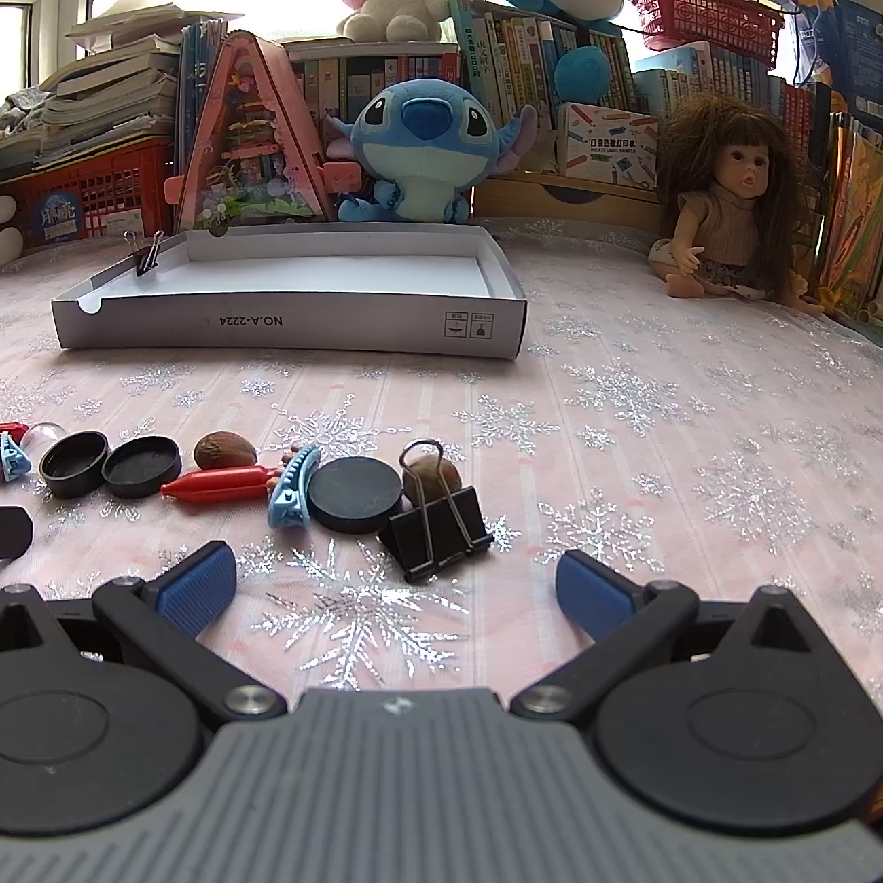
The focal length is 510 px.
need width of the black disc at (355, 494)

Approximately 3.2 centimetres

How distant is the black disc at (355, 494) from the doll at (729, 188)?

Approximately 51.4 centimetres

